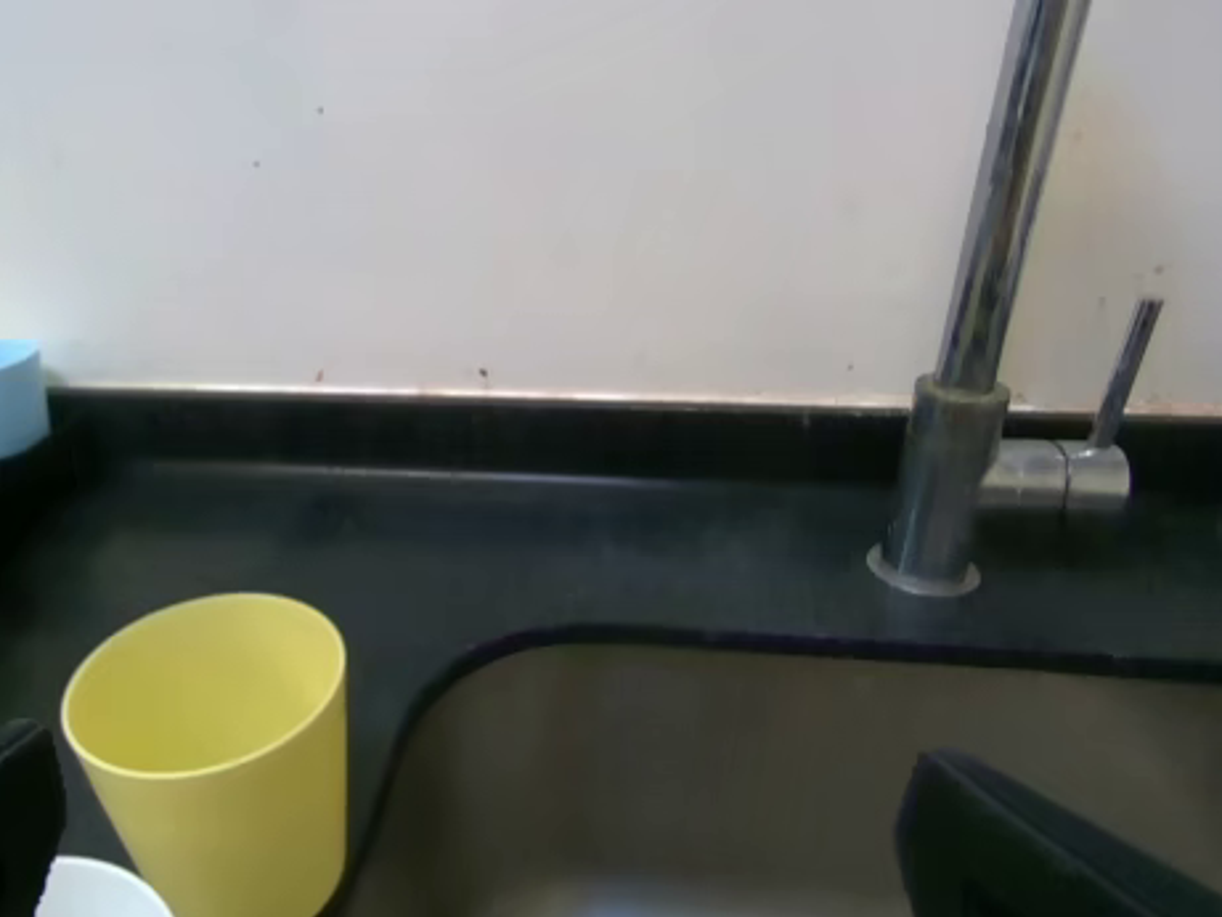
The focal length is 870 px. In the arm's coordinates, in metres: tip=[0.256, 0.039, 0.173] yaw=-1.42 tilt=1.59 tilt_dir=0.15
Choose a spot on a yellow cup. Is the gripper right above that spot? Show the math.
Yellow cup: pixel (208, 693)
Where the gripper would land: below the image
Gap right in the image ≈ -0.096 m
Gap up in the image ≈ 0.139 m
Image right, in the arm's axes = (cos(yaw), sin(yaw)) = (cos(-1.42), sin(-1.42)) = (0.150, -0.989)
Image up, in the arm's axes = (-sin(yaw), cos(yaw)) = (0.989, 0.150)
Move = gap right × image right + gap up × image up = -0.096 × (0.150, -0.989) + 0.139 × (0.989, 0.150) = (0.123, 0.116) m
Target = tip + move = (0.256, 0.039) + (0.123, 0.116) = (0.379, 0.155) m
Distance to move = √(0.123² + 0.116²) = 0.169 m
Lined up (within 0.02 m)? 0.169 ≥ 0.02, so no
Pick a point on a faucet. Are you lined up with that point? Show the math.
Faucet: pixel (966, 473)
Where the gripper would land: below the image
Gap right in the image ≈ 0.201 m
Gap up in the image ≈ 0.275 m
Image right, in the arm's axes = (cos(yaw), sin(yaw)) = (cos(-1.42), sin(-1.42)) = (0.150, -0.989)
Image up, in the arm's axes = (-sin(yaw), cos(yaw)) = (0.989, 0.150)
Move = gap right × image right + gap up × image up = 0.201 × (0.150, -0.989) + 0.275 × (0.989, 0.150) = (0.302, -0.158) m
Target = tip + move = (0.256, 0.039) + (0.302, -0.158) = (0.558, -0.119) m
Distance to move = √(0.302² + (-0.158)²) = 0.341 m
Lined up (within 0.02 m)? 0.341 ≥ 0.02, so no
